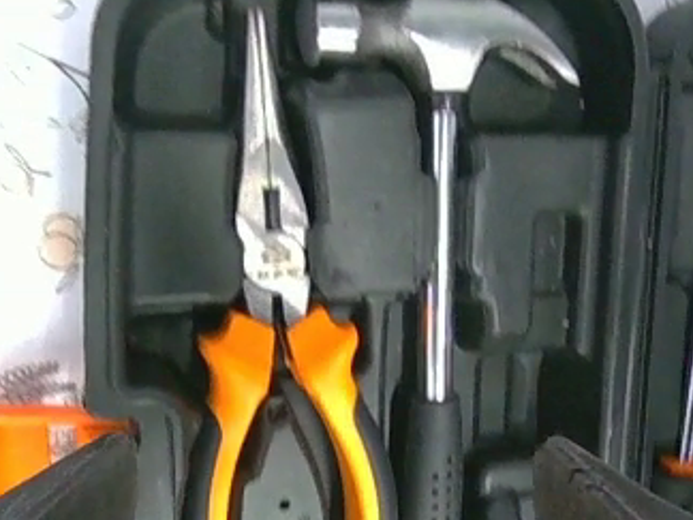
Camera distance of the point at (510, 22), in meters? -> Approximately 0.219 m.
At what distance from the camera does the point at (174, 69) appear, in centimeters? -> About 20.4 cm.
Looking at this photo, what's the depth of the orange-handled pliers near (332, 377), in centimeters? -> The depth is 21.0 cm.
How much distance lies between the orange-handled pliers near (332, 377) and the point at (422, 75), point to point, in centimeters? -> It's about 7.9 cm.
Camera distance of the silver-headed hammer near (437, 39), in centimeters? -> Looks like 21.2 cm.
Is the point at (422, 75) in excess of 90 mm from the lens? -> Yes.
